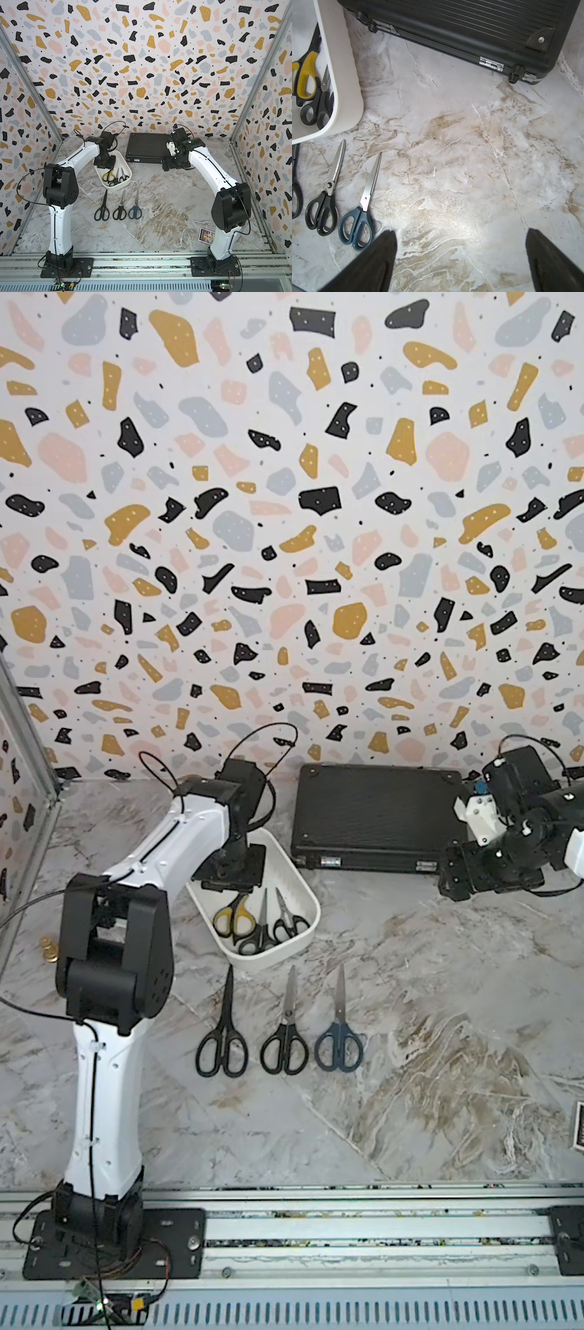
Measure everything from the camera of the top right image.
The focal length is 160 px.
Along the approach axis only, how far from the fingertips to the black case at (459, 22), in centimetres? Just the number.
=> 17
